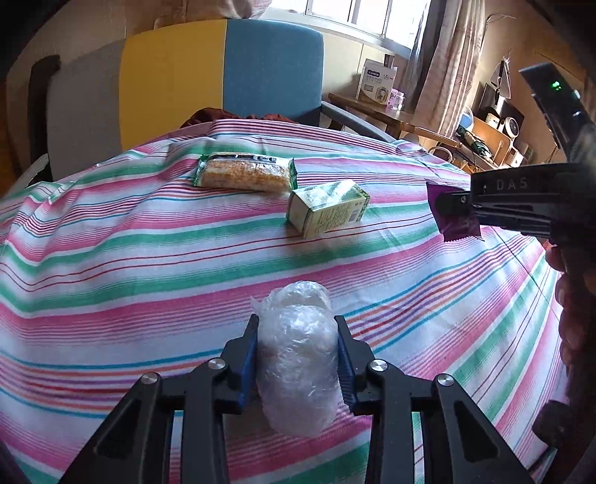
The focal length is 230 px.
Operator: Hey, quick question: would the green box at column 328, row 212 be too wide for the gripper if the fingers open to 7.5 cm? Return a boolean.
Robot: False
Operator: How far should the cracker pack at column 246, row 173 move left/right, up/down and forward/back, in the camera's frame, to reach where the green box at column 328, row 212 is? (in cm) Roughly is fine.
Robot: Right: 7 cm / down: 5 cm / back: 3 cm.
